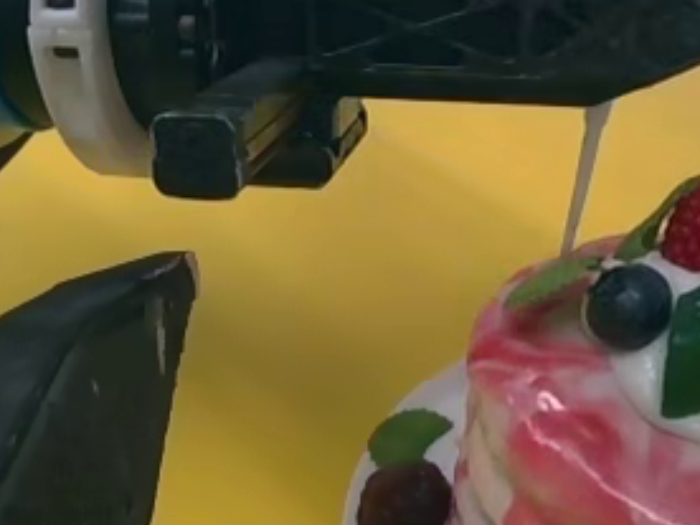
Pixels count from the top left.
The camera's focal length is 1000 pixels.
Is the point at (x=516, y=452) nearer than 0.08 metres to the camera or not?
no
From the viewpoint of this shot, is the point at (x=313, y=158) under 0.1 metres away?
no
Estimate depth: the point at (x=617, y=450). Answer in a sentence.
It's roughly 0.156 metres from the lens.
Work out how far the point at (x=516, y=452) is from the point at (x=658, y=516). Answer in a sentence.
My estimate is 0.026 metres.
